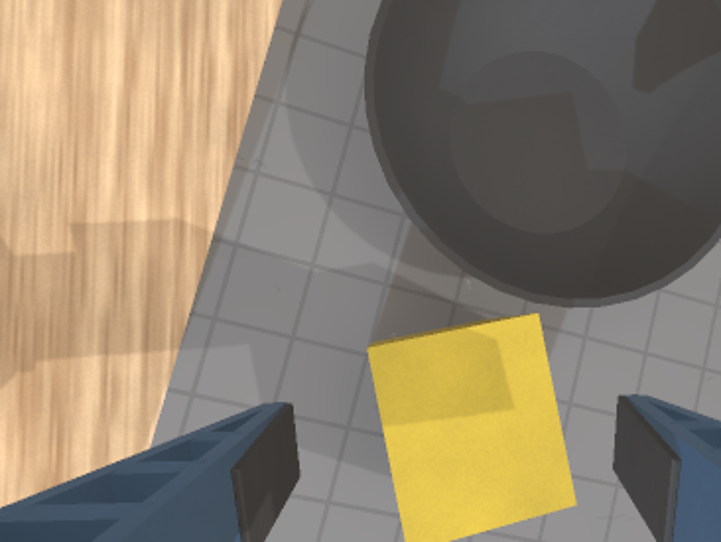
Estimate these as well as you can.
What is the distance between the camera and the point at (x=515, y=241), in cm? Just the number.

17.5

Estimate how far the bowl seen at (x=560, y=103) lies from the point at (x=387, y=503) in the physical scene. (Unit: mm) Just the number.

178

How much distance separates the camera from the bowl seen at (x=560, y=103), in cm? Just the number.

18.7

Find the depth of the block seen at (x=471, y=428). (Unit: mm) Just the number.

118

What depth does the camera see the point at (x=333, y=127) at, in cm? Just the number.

19.4

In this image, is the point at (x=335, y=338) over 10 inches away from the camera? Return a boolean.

False

